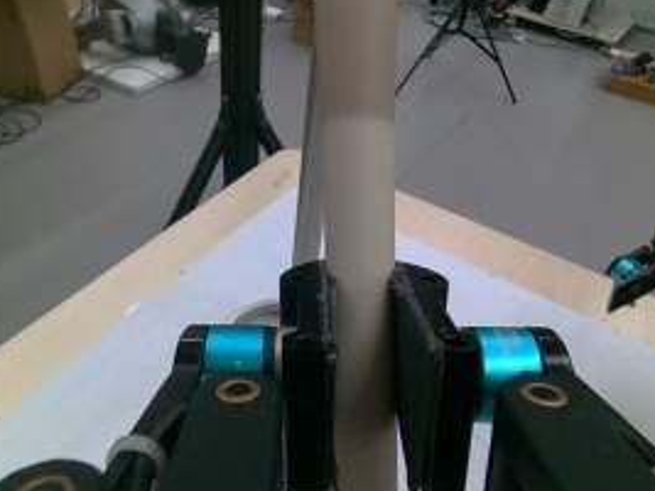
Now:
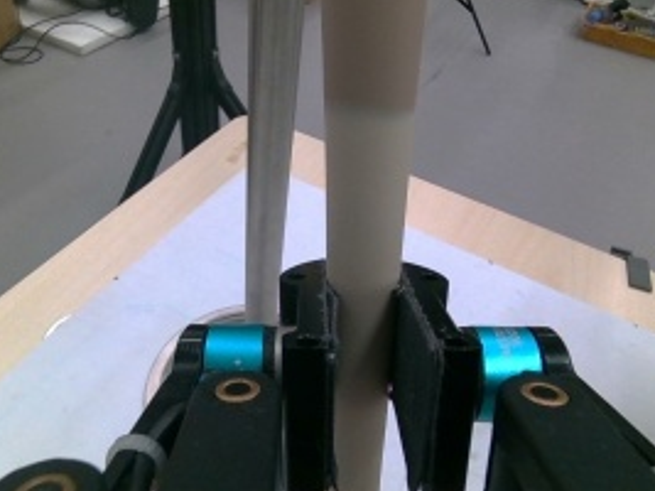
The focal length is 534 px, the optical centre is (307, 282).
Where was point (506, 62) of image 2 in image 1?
[531, 110]
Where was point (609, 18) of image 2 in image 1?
[633, 71]
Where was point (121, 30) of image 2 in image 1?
[171, 74]
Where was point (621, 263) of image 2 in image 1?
[610, 282]
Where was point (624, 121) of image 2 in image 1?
[646, 168]
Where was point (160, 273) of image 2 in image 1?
[216, 270]
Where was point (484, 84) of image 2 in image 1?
[509, 130]
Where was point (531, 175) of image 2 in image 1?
[552, 216]
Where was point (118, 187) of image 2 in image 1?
[164, 214]
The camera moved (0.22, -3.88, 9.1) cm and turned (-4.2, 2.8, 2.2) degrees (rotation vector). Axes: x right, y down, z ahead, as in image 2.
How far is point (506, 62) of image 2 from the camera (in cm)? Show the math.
In image 1: (531, 110)
Lens distortion: small
With the camera's turn undone = (531, 110) rotated by (4.2, -2.8, -2.2) degrees = (499, 61)
Disparity in x = 499 - 506 = -7 px, too small to triangulate
Depth by eye ≈ 231.5 cm
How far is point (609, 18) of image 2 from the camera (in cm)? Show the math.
In image 1: (633, 71)
Lens distortion: small
With the camera's turn undone = (633, 71) rotated by (4.2, -2.8, -2.2) degrees = (599, 19)
Disparity in x = 599 - 609 = -10 px
Pixels from centre = 599 - 307 = 292 px
Depth = (focal length · move right - pixels from centre · move ahead) / disparity = (534 · 0.22 - 292 · 9.1) / (-10) = (117.48 - 2657.2) / (-10) = -2539.72 / (-10) = 254.0 cm
